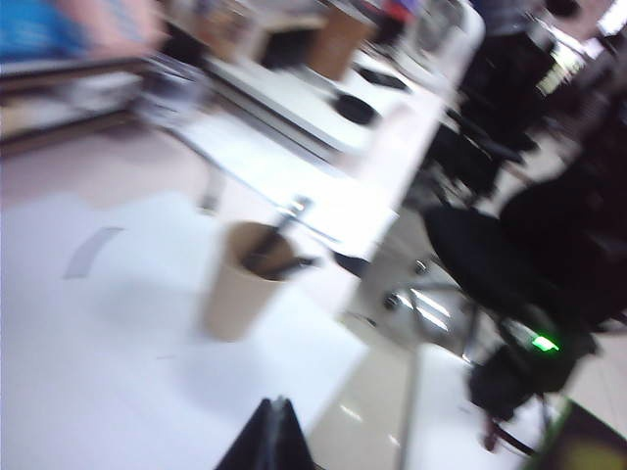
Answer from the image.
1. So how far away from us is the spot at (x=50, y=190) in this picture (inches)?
17.7 in
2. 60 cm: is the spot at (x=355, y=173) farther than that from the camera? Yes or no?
yes
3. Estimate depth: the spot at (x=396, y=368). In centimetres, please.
154.7 cm
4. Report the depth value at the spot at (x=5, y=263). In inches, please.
14.4 in
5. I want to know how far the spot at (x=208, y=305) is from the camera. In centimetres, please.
39.3 cm
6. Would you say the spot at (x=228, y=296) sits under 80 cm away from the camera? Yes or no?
yes
